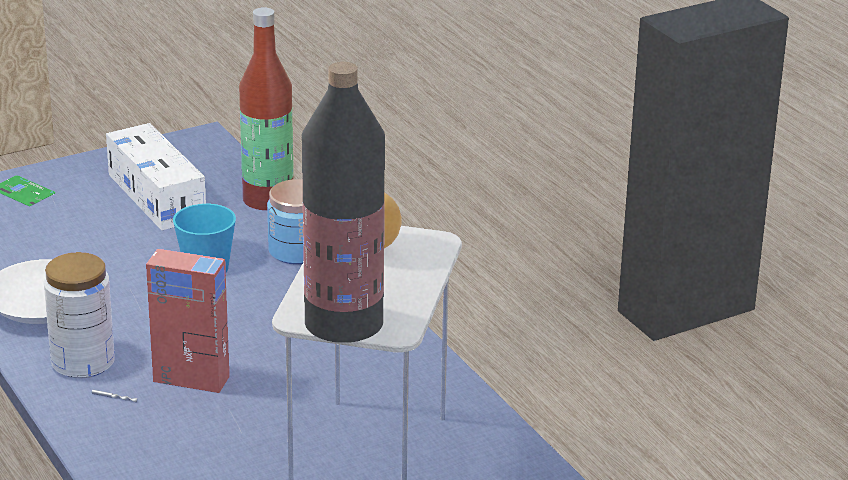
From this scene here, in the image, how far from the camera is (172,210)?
2929 mm

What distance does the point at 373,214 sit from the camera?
216.0 cm

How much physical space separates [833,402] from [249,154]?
1.323 metres

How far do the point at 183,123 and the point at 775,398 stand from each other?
1595 mm

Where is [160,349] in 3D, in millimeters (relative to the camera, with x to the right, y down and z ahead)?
(-333, 139, 2574)

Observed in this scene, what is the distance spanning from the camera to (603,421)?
3647mm

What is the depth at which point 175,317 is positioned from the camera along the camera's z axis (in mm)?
2543

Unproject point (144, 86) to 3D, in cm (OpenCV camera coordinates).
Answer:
(-65.7, -36.1, 478.5)

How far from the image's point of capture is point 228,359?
102.40 inches

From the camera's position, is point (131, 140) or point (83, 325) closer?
point (83, 325)

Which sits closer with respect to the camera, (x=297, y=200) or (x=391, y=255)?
(x=391, y=255)

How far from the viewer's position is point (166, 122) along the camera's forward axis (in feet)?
15.182

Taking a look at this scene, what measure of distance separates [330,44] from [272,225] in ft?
7.252

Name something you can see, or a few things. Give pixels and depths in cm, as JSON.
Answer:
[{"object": "bottle", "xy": [265, 117], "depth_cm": 291.5}, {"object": "box", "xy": [153, 173], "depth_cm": 293.5}]

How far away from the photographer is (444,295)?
2.449 m

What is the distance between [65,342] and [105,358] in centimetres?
5.9

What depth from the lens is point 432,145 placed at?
4552 millimetres

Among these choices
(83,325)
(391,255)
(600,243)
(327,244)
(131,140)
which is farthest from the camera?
(600,243)
